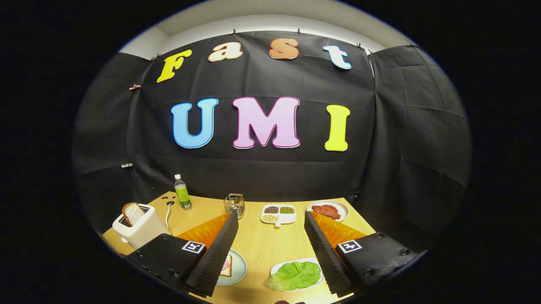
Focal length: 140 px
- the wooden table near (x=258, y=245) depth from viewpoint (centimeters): 38.4
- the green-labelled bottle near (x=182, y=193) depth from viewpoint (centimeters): 55.9
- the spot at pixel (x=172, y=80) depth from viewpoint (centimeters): 62.3
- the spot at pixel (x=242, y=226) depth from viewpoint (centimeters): 49.5
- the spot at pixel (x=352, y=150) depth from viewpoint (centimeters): 77.4
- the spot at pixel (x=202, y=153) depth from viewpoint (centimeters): 72.6
